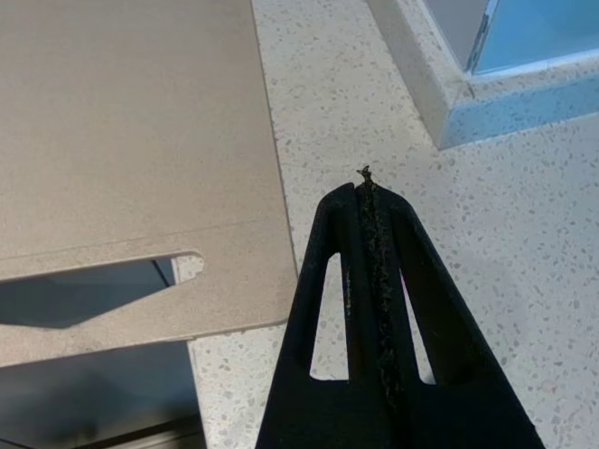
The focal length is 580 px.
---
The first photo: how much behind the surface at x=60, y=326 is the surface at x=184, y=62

7.2 centimeters.

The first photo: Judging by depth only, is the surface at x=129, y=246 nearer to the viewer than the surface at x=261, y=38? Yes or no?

Yes.

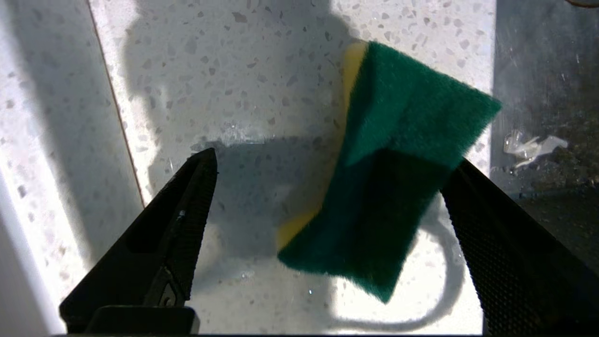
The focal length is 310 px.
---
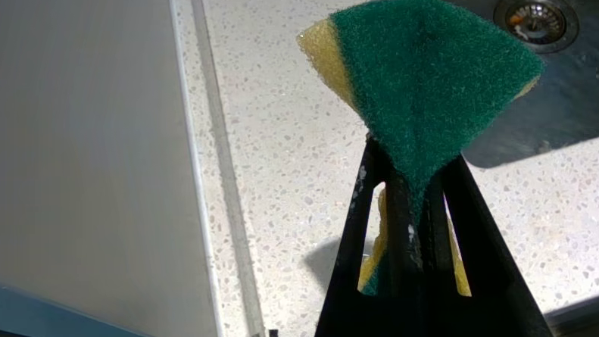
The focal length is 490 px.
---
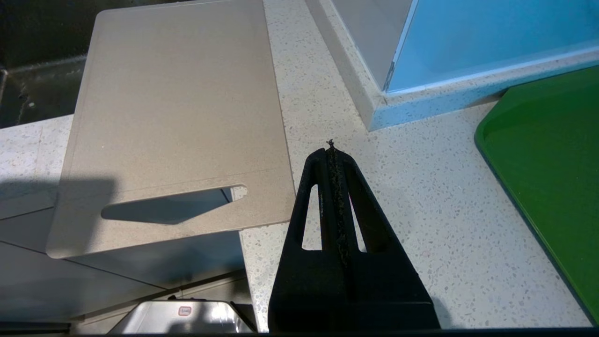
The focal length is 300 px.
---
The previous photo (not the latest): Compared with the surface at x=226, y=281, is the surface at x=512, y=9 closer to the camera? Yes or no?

No.

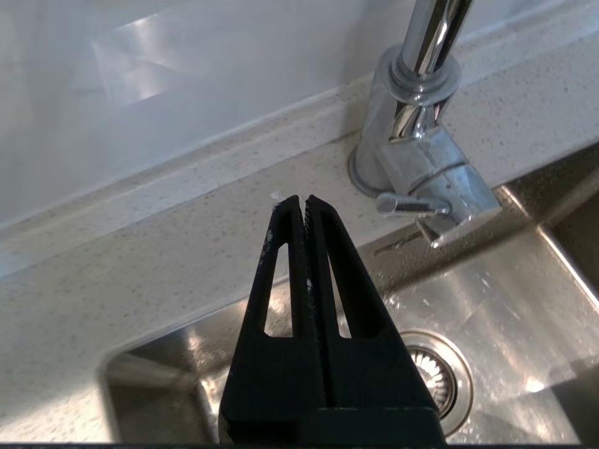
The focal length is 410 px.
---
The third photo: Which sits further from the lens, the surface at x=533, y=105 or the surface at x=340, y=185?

The surface at x=533, y=105.

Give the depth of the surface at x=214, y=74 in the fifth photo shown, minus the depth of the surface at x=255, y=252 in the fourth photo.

-3.9 centimeters.

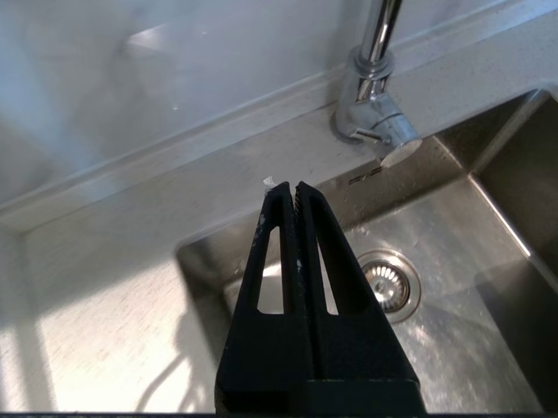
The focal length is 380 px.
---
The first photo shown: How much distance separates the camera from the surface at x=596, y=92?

35.1 centimeters.

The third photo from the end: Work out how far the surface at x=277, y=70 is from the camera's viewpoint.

39.9 centimeters.

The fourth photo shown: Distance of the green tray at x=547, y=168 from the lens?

34.4 centimeters.

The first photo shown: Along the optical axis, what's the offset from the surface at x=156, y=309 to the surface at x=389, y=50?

8.4 centimeters.

